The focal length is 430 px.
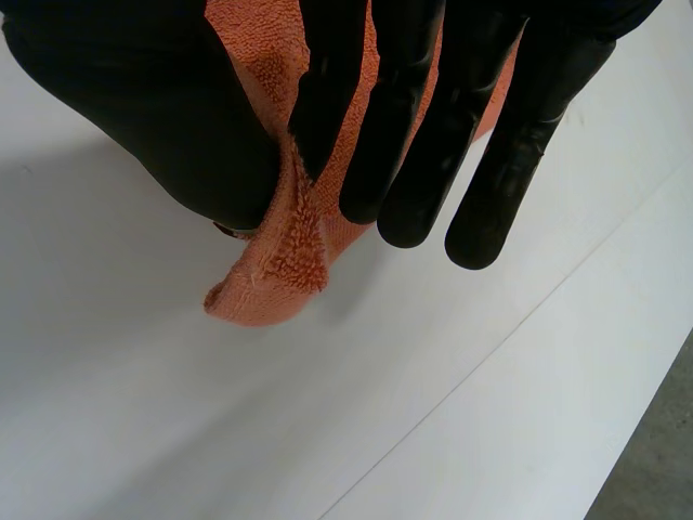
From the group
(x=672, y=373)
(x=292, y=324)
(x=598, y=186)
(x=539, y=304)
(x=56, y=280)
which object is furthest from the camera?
(x=672, y=373)

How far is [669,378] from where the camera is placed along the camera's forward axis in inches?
30.11

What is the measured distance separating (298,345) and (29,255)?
0.338 ft

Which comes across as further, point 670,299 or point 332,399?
point 670,299

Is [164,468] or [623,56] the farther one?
[623,56]

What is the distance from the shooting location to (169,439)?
0.506ft

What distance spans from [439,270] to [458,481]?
0.109m

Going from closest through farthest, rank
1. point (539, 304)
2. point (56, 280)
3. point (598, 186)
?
point (56, 280)
point (539, 304)
point (598, 186)

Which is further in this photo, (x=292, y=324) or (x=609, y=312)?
(x=609, y=312)

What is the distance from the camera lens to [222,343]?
0.168 metres

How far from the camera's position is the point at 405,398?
20.7cm

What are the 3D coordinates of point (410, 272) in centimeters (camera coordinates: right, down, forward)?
(3.5, 0.8, 22.1)

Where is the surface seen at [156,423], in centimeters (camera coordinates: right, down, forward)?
(-6.7, 6.0, 15.3)

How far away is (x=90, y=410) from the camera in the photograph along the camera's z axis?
5.65 inches

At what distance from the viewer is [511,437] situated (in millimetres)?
240

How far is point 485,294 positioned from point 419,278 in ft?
0.162

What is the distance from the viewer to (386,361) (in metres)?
0.205

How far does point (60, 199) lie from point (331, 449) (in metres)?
0.144

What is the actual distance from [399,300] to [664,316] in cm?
28.2

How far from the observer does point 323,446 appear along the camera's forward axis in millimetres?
183

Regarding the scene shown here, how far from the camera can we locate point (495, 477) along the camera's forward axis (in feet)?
0.752

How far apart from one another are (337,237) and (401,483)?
11.9 centimetres

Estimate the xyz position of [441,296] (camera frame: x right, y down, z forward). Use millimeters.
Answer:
(53, 21, 228)
